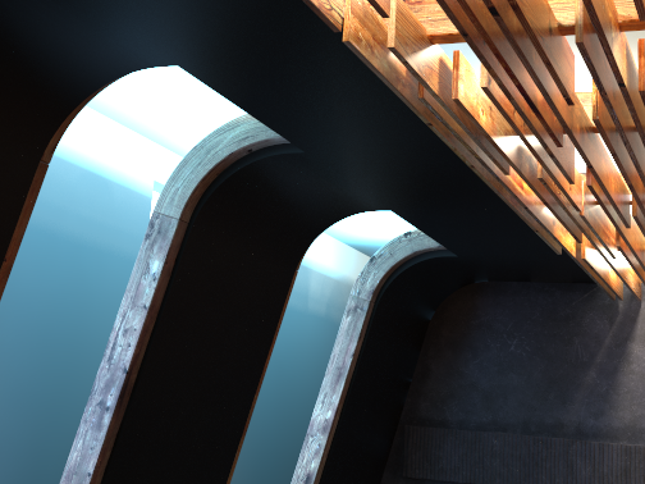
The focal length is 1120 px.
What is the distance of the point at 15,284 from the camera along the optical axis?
21.9ft

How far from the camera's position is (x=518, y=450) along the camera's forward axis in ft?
33.4

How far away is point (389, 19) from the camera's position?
12.9 feet

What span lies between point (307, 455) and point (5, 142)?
5.11 metres

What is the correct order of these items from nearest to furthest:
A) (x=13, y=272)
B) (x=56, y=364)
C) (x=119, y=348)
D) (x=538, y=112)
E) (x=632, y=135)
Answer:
(x=538, y=112) → (x=632, y=135) → (x=119, y=348) → (x=13, y=272) → (x=56, y=364)

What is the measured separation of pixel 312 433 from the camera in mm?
9120

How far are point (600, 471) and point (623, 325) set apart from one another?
123 cm

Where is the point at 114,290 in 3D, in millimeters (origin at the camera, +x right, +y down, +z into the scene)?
(-1432, 333, 7724)

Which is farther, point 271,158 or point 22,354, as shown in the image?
point 22,354

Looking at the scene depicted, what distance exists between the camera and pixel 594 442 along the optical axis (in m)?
9.97

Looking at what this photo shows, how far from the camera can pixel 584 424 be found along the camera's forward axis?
1004cm

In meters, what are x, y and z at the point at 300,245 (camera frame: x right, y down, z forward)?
(-0.15, 0.02, 7.48)

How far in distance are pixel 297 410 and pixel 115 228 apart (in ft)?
12.3

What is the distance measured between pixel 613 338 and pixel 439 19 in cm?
635

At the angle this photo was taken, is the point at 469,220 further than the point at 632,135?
Yes

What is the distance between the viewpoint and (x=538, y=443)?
1013 cm

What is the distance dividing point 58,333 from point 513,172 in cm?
301

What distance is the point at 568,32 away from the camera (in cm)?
418

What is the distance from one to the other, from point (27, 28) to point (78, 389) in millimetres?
3650

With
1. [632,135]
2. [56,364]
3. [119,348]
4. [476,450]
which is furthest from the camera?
[476,450]

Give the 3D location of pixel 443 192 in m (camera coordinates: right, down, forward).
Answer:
(0.71, -0.30, 6.79)

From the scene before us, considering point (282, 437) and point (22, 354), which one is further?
point (282, 437)

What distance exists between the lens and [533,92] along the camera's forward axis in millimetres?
4449
